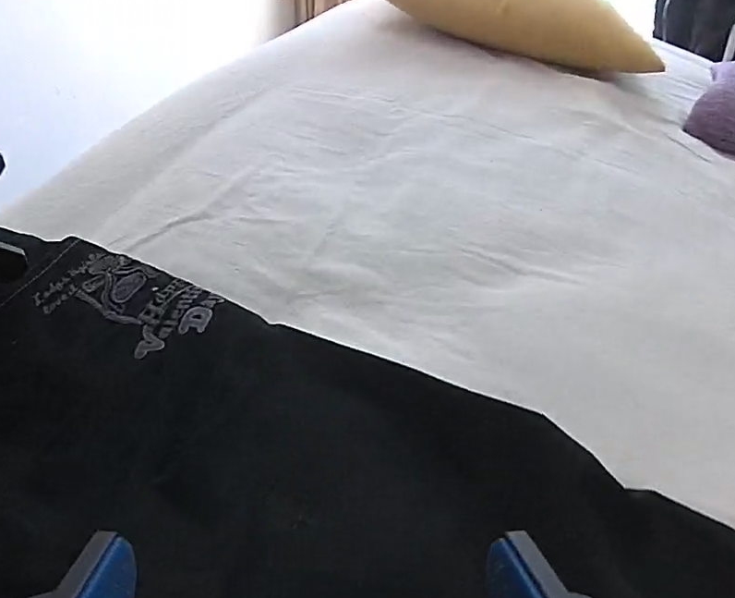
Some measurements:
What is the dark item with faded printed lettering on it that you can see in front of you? It is a piece of black fabric, perhaps a garment.
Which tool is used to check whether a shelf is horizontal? A spirit level
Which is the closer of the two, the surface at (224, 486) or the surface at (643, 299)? surface at (224, 486)
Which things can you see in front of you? Black printed fabric, a white-covered bed, a yellow pillow, a purple item and blue-and-grey gripper tips
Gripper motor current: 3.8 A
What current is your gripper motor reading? Your gripper motor current reads 3.8 A.
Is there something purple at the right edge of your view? Yes, part of a purple item is visible at the right edge.
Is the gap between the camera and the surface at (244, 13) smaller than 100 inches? yes
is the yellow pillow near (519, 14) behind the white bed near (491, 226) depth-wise yes
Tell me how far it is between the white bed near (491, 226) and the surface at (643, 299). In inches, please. 5.2
